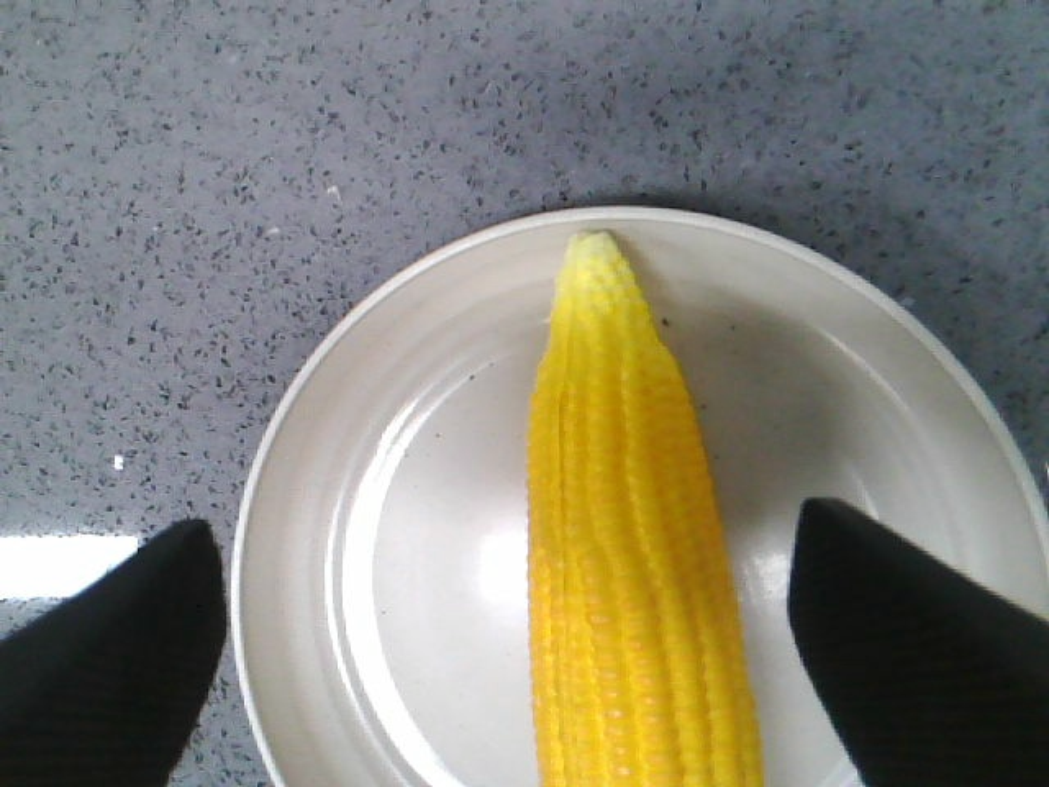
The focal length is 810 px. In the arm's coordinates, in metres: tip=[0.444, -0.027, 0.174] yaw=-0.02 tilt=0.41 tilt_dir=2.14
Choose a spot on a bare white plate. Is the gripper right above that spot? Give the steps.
Bare white plate: pixel (381, 591)
Spot straight below the gripper: (565, 483)
Gap right in the picture ≈ -0.055 m
Gap up in the picture ≈ -0.038 m
Picture right, in the arm's axes = (cos(yaw), sin(yaw)) = (cos(-0.02), sin(-0.02)) = (1.000, -0.020)
Picture up, in the arm's axes = (-sin(yaw), cos(yaw)) = (0.020, 1.000)
Move = gap right × picture right + gap up × picture up = -0.055 × (1.000, -0.020) + (-0.038) × (0.020, 1.000) = (-0.056, -0.037) m
Goal = tip + move = (0.444, -0.027) + (-0.056, -0.037) = (0.388, -0.064) m
Distance to move = √((-0.056)² + (-0.037)²) = 0.067 m
Lined up (within 0.02 m)? 0.067 ≥ 0.02, so no
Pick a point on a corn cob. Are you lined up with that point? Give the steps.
Corn cob: pixel (643, 700)
Spot straight below the gripper: (565, 483)
Gap right in the picture ≈ 0.018 m
Gap up in the picture ≈ -0.043 m
Picture right, in the arm's axes = (cos(yaw), sin(yaw)) = (cos(-0.02), sin(-0.02)) = (1.000, -0.020)
Picture up, in the arm's axes = (-sin(yaw), cos(yaw)) = (0.020, 1.000)
Move = gap right × picture right + gap up × picture up = 0.018 × (1.000, -0.020) + (-0.043) × (0.020, 1.000) = (0.017, -0.043) m
Goal = tip + move = (0.444, -0.027) + (0.017, -0.043) = (0.461, -0.070) m
Distance to move = √(0.017² + (-0.043)²) = 0.046 m
Lined up (within 0.02 m)? 0.046 ≥ 0.02, so no
